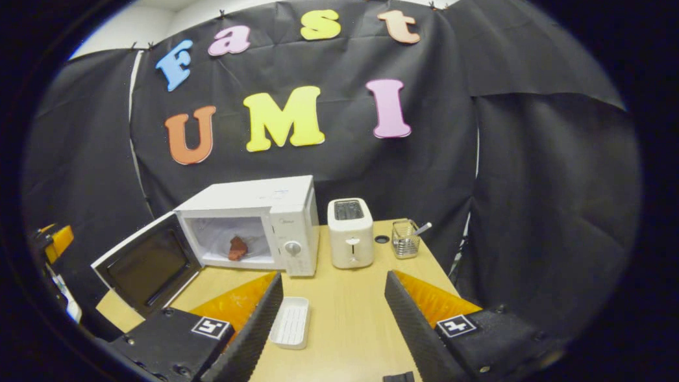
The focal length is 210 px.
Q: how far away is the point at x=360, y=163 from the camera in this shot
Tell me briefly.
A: Roughly 86.8 centimeters from the viewpoint.
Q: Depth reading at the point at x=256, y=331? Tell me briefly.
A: It's 7.1 centimeters away.
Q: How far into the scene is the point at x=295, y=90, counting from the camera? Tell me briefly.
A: 79.5 centimeters.
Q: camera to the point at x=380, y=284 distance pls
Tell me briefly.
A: Somewhere near 49.0 centimeters.
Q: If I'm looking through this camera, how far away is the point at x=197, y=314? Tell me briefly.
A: The camera is 6.5 centimeters from the point at x=197, y=314.
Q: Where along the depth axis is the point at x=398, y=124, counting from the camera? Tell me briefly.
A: That's 82.5 centimeters.
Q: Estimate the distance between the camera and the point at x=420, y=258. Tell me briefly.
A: Approximately 58.4 centimeters.
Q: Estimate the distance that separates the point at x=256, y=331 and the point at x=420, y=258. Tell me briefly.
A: approx 61.5 centimeters
